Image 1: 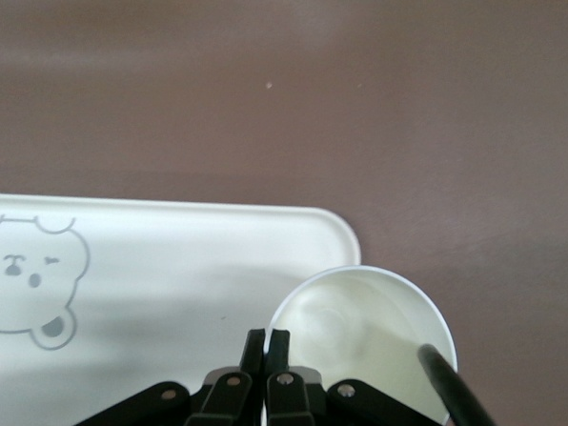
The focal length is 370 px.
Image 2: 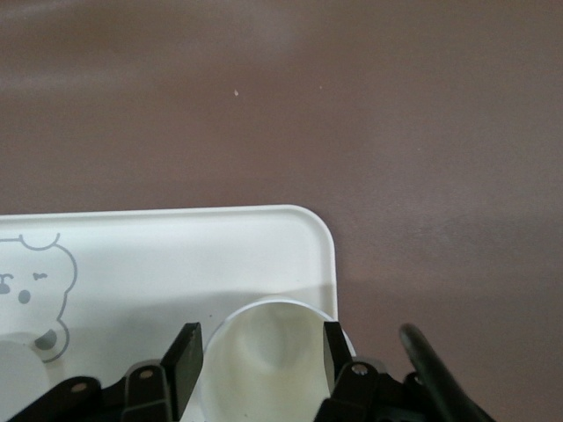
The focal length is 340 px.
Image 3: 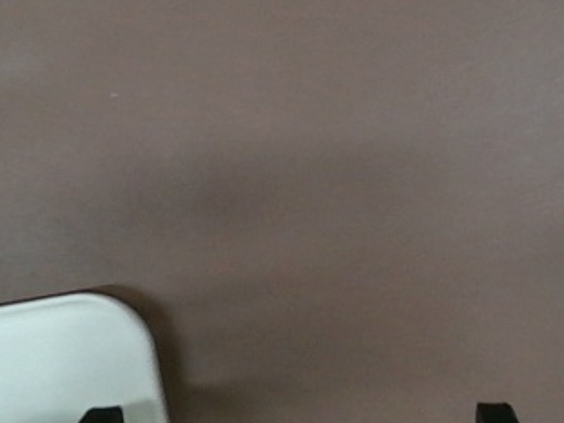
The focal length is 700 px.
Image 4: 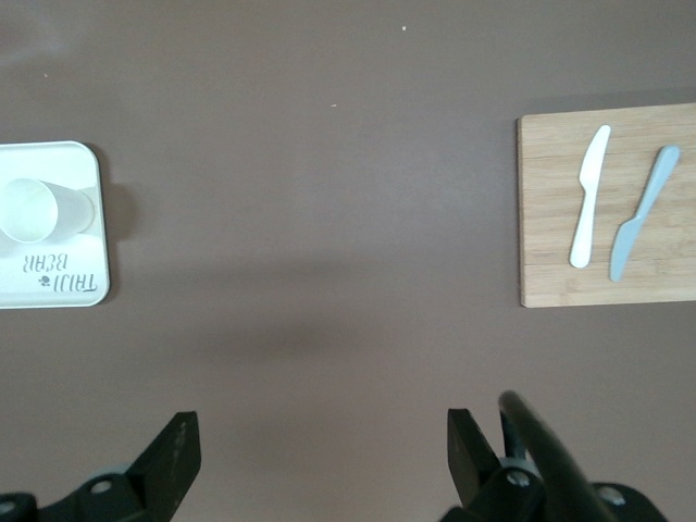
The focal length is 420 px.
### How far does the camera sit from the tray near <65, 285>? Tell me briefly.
22.6 inches, roughly.

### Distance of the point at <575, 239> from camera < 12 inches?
no

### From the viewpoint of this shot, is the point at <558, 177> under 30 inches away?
yes

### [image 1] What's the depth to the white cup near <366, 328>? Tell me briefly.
Roughly 7.7 inches.

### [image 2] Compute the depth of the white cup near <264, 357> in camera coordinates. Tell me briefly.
Somewhere near 9.1 inches.

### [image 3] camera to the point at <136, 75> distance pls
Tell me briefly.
Roughly 13.7 inches.

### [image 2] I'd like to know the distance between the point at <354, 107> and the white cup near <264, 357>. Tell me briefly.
I get 7.7 inches.

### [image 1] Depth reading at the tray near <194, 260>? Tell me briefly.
The camera is 10.0 inches from the tray near <194, 260>.

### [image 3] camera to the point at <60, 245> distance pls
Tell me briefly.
Maybe 14.3 inches.

